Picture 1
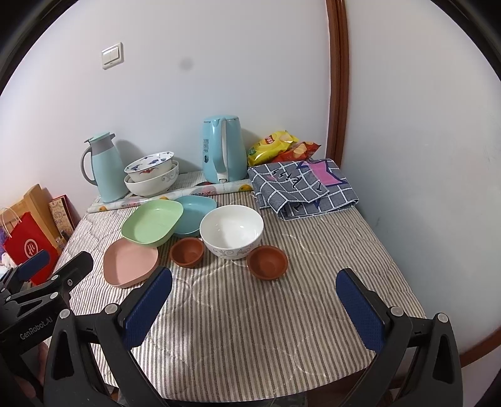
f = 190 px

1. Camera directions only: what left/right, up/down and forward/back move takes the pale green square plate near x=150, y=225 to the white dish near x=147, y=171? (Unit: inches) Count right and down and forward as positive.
[-2.6, -5.9, 3.2]
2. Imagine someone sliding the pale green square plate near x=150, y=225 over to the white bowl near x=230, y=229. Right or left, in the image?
right
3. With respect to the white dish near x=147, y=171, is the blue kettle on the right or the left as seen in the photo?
right
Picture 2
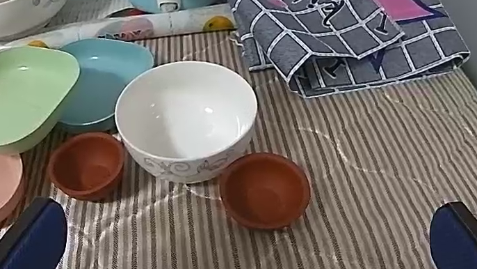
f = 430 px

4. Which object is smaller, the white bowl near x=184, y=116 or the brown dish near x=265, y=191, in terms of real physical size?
brown dish
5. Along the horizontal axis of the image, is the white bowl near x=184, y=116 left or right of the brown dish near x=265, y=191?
left
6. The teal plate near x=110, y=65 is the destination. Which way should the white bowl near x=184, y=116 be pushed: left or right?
left
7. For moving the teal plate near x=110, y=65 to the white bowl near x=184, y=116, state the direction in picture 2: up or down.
down
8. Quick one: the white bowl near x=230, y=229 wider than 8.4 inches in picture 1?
nope
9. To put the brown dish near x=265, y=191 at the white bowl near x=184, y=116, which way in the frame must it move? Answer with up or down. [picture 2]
up
